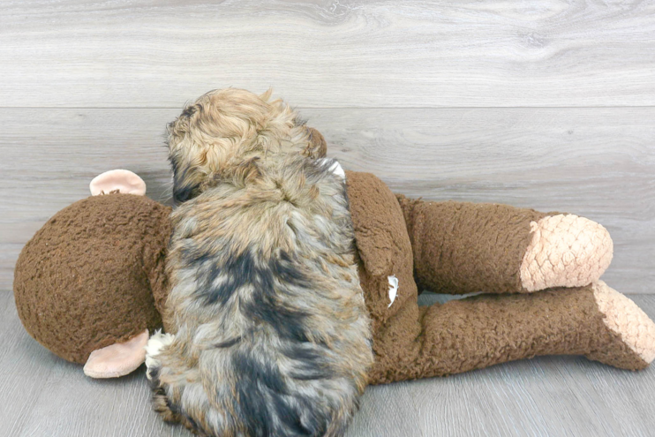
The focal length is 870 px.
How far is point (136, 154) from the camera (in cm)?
73.4
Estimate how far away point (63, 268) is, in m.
0.644
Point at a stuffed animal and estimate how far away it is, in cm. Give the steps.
Position in the image: (398, 259)
Opposite edges: (18, 272), (650, 320)
Span in the image = sqrt((650 - 18)**2 + (320 - 272)**2) = 634 px
Physical span ~ 47.1 cm
Depth = focal length * physical span / span in the image = 870 * 47.1 / 634 = 64.6 cm
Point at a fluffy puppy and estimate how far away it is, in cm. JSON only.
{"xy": [263, 290], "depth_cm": 56.0}
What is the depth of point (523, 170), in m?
0.730
